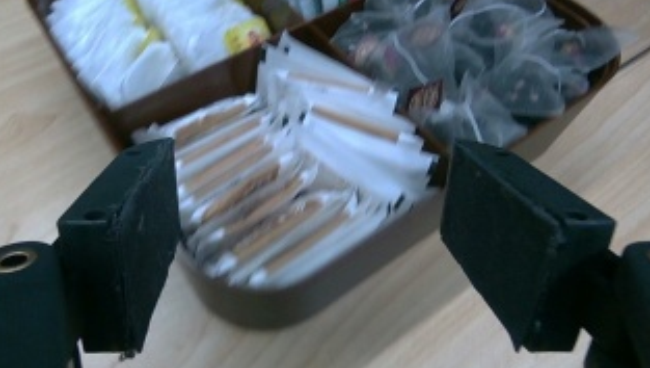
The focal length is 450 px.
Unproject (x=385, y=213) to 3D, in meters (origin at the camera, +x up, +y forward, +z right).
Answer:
(-0.012, 0.192, 0.025)

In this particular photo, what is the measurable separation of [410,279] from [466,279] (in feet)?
0.095

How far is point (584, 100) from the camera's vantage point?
0.230 metres

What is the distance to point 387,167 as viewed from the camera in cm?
20.8

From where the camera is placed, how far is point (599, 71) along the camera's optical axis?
245mm

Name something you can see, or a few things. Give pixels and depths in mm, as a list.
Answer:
- brown box (298,304): 187 mm

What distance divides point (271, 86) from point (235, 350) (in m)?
0.135

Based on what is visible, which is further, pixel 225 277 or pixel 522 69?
pixel 522 69

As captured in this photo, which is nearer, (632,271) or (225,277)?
(632,271)

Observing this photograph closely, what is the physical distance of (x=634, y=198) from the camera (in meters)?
0.274

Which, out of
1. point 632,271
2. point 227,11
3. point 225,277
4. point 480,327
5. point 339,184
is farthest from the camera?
point 227,11

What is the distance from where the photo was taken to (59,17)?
25.5 centimetres

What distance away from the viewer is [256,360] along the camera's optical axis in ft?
0.681

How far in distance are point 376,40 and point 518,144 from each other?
9.2 centimetres

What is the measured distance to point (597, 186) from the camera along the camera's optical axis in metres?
0.277

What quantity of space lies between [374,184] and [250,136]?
0.062m

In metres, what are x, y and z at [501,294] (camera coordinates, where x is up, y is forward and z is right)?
(-0.022, 0.092, 0.034)

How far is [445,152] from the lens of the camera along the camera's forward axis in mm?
212
